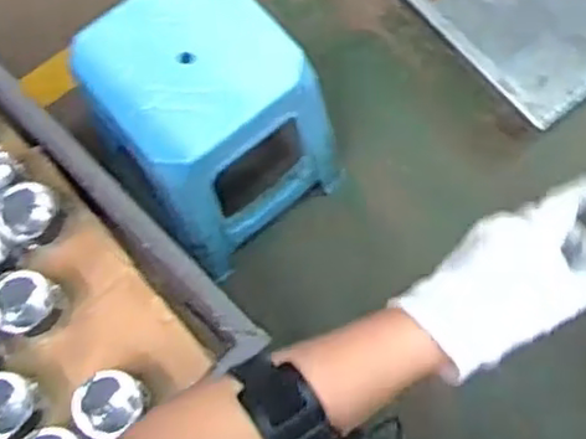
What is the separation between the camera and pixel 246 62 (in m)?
1.199

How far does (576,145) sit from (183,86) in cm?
85.8

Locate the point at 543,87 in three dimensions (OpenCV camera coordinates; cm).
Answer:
(46.3, -24.5, 146.3)

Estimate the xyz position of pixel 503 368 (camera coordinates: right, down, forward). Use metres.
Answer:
(0.384, 0.272, 1.473)

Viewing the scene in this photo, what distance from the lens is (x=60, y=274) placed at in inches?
44.26

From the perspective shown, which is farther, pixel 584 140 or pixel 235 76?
pixel 584 140

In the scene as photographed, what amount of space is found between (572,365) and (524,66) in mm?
567

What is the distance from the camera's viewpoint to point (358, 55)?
167.5cm

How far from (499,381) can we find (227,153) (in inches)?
26.58

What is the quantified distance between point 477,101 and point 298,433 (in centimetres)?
131.7

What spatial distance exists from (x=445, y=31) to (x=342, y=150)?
1.217 feet

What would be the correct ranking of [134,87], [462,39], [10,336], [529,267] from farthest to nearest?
[462,39] → [134,87] → [10,336] → [529,267]

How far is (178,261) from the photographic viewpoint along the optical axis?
89.0 centimetres

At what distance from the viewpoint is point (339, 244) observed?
5.278 ft

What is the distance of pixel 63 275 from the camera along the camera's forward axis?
1.126m

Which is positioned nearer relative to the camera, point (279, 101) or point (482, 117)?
point (279, 101)

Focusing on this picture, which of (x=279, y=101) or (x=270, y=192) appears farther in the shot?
(x=270, y=192)

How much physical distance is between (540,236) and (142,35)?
2.882ft

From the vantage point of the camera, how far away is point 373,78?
1684mm

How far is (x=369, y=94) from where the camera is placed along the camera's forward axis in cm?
169.7

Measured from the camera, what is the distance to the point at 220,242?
4.579ft

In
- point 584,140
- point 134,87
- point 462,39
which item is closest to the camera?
point 134,87

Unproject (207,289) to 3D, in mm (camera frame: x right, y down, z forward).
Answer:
(-91, 75, 877)
